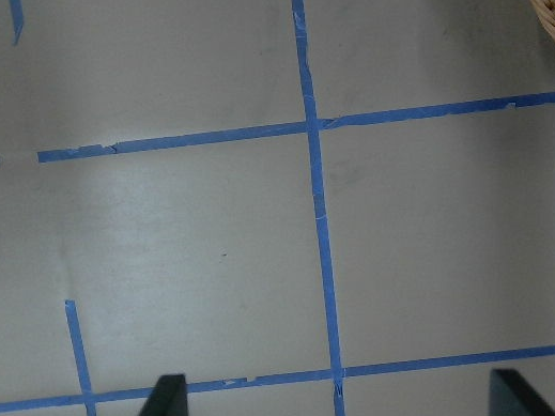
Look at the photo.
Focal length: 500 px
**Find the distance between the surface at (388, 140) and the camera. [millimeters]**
Roughly 440 mm.

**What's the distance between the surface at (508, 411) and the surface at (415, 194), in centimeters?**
The distance is about 33.1 cm.

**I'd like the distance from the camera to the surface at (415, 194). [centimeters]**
About 44.8 cm.

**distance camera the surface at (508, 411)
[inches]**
Its depth is about 5.1 in.

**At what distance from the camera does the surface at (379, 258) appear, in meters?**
The camera is 0.460 m from the surface at (379, 258).

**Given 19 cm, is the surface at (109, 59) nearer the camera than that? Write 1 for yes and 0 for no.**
0

